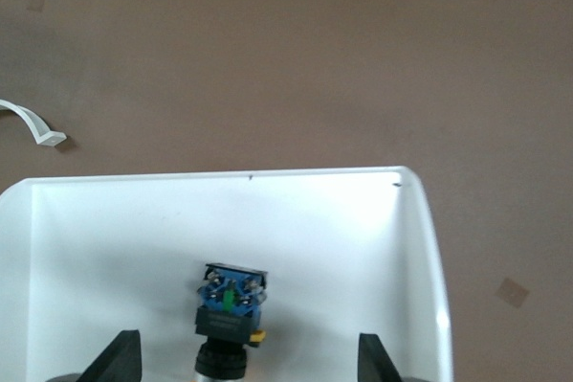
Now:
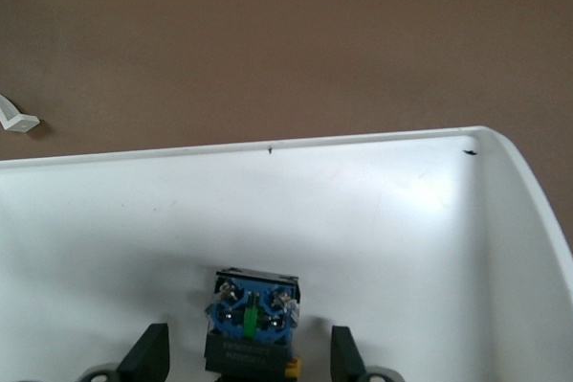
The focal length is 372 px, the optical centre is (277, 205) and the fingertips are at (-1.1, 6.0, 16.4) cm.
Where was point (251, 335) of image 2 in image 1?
[228, 309]
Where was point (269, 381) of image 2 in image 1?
[239, 342]
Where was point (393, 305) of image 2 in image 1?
[336, 294]
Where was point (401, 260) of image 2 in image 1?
[343, 262]
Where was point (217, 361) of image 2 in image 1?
[203, 327]
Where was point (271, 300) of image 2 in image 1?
[243, 285]
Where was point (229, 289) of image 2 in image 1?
[214, 277]
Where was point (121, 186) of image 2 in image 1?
[140, 200]
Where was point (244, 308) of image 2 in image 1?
[224, 290]
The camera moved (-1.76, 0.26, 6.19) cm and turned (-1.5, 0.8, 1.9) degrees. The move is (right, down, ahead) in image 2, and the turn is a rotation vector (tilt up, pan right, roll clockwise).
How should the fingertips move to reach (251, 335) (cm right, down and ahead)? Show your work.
In image 1: (228, 309)
Lens distortion: small
Corrected for the turn = (228, 309) rotated by (1.5, -0.8, -1.9) degrees = (226, 300)
Disparity in y = 300 - 335 = -35 px
Pixels from centre = 300 - 205 = 95 px
Depth = (focal length * move down - pixels from centre * move ahead) / disparity = (372 * 0.26 - 95 * 6.19) / (-35) = (96.72 - 588.05) / (-35) = -491.33 / (-35) = 14.0 cm
Right of the camera = (x - centre x) * depth / focal length = (251 - 277) * 14.0 / 372 = -1.0 cm
Down from the camera = (y - centre y) * depth / focal length = (335 - 205) * 14.0 / 372 = 4.9 cm
From the fingertips = (right, down, depth) - fingertips = (-1.0, 4.9, 14.0) - (-1.1, 6.0, 16.4) = (0.1, -1.1, -2.4) cm
Between the fingers? maybe
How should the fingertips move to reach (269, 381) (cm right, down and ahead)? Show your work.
In image 1: (239, 342)
Lens distortion: small
Corrected for the turn = (239, 342) rotated by (1.5, -0.8, -1.9) degrees = (238, 332)
Disparity in y = 332 - 381 = -49 px
Pixels from centre = 332 - 205 = 127 px
Depth = (focal length * move down - pixels from centre * move ahead) / disparity = (372 * 0.26 - 127 * 6.19) / (-49) = (96.72 - 786.13) / (-49) = -689.41 / (-49) = 14.1 cm
Right of the camera = (x - centre x) * depth / focal length = (269 - 277) * 14.1 / 372 = -0.3 cm
Down from the camera = (y - centre y) * depth / focal length = (381 - 205) * 14.1 / 372 = 6.7 cm
From the fingertips = (right, down, depth) - fingertips = (-0.3, 6.7, 14.1) - (-1.1, 6.0, 16.4) = (0.8, 0.7, -2.3) cm
Between the fingers? yes
